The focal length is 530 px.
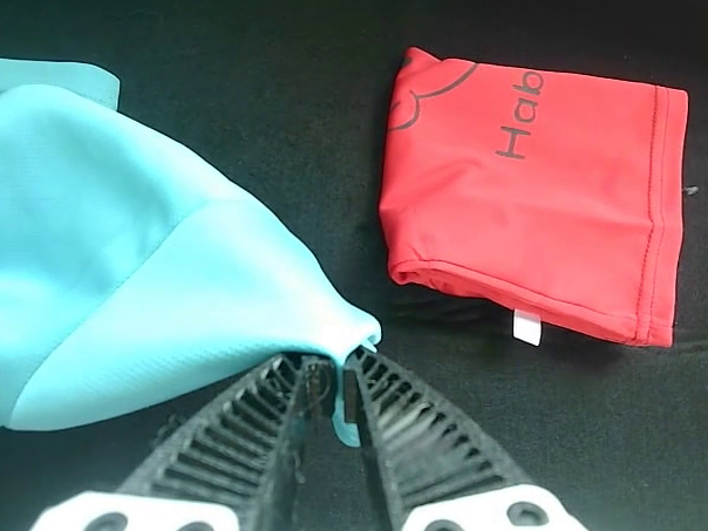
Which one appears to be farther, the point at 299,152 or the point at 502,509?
the point at 299,152

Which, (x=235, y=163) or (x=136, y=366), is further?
(x=235, y=163)

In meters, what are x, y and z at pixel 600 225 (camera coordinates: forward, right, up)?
(0.266, 0.123, 0.020)

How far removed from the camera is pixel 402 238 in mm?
243

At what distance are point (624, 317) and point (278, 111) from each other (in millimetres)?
201

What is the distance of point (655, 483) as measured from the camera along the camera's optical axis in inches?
10.77

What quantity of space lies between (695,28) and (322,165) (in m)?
0.288

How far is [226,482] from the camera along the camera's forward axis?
0.085m

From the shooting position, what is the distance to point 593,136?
0.283 meters

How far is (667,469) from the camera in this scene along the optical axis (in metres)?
0.277

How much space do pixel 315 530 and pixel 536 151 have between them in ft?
0.700

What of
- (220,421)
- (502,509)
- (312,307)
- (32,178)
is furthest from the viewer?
(32,178)

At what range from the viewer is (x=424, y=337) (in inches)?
10.60

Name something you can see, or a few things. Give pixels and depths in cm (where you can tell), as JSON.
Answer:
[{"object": "pinched cloth", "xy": [162, 293]}, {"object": "folded red shirt", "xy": [536, 199], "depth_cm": 26.4}]

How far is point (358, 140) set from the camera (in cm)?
28.5

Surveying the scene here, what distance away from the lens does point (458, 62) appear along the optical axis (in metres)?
0.284

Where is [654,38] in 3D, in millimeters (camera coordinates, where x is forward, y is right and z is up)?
(353, 199, 151)
